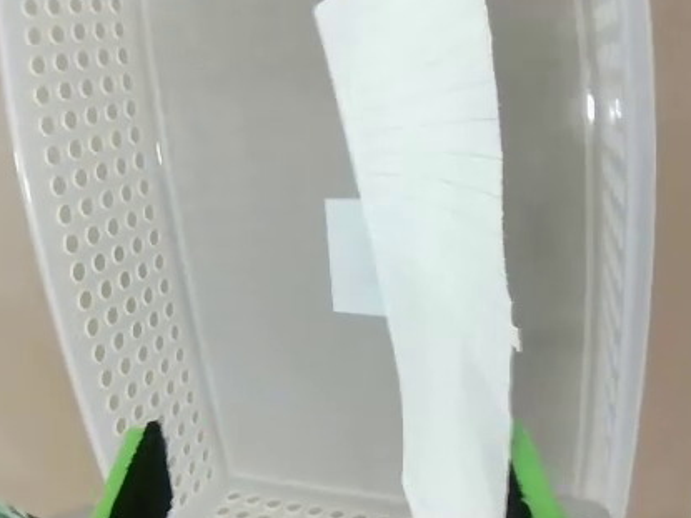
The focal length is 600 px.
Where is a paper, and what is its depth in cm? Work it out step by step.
Position in the image: (353, 270)
Edges: (340, 201), (359, 314)
Span in the image = √((359 - 340)² + (314 - 201)²) = 115 px
Actual span ≈ 4.9 cm
Distance from the camera = focal length · actual span / span in the image = 600 · 4.9 / 115 = 25.6 cm
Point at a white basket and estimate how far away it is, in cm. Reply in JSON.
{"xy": [167, 90], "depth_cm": 25.6}
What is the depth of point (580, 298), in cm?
22.1
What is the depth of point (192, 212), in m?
0.271
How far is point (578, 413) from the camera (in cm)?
23.6
